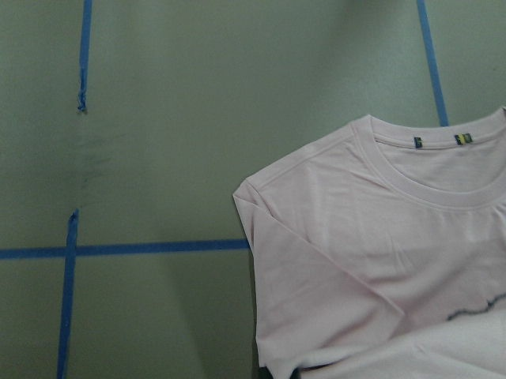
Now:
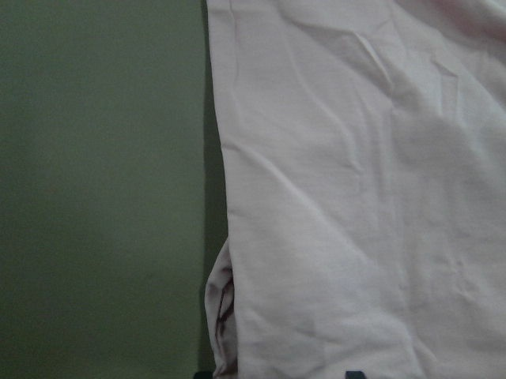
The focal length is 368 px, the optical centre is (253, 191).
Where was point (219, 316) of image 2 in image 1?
out of view
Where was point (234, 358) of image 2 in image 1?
out of view
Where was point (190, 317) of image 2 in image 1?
out of view
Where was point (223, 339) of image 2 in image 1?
out of view
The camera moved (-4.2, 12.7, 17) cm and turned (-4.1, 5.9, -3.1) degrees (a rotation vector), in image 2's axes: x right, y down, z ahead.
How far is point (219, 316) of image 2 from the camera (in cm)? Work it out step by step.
Match in image 1: out of view, so can't triangulate
Estimated depth: about 18.0 cm
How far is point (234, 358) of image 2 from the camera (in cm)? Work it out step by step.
Match in image 1: out of view, so can't triangulate
Estimated depth: about 17.8 cm
